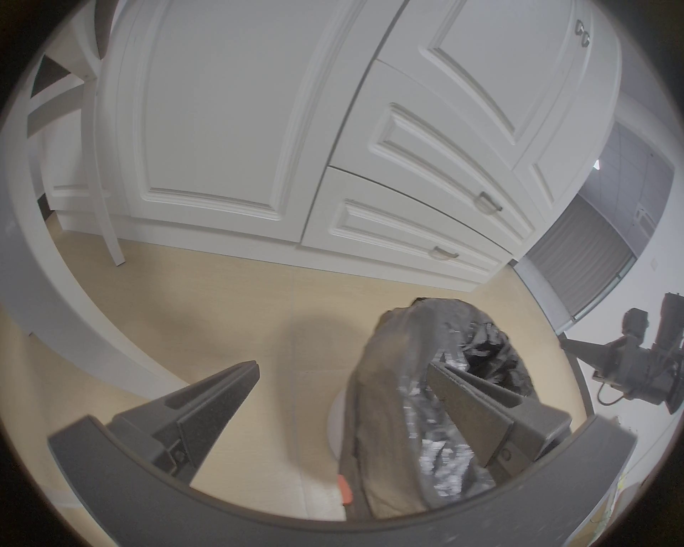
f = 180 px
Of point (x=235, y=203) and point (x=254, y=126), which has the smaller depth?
Point (x=235, y=203) and point (x=254, y=126) differ in depth, and the closer of them is point (x=254, y=126).
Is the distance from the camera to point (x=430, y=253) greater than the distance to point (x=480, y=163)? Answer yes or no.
yes
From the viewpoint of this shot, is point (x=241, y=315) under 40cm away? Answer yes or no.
yes
